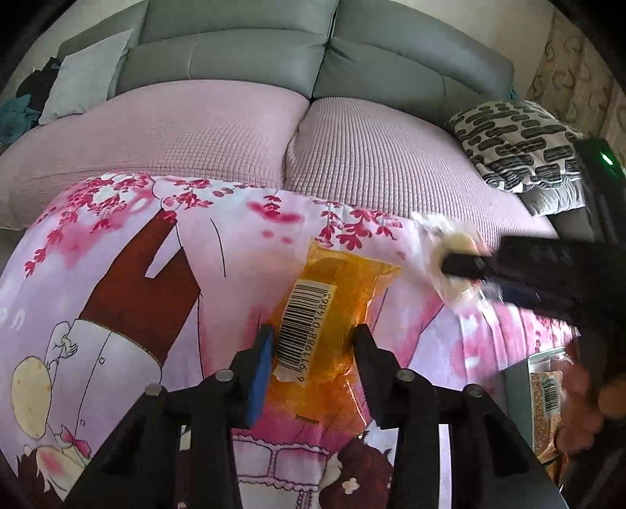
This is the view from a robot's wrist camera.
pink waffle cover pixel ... [196, 137]
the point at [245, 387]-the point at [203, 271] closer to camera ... The point at [245, 387]
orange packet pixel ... [325, 313]
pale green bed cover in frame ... No
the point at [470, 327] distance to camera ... 6.9 inches
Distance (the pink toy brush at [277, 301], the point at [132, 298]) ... No pink toy brush in view
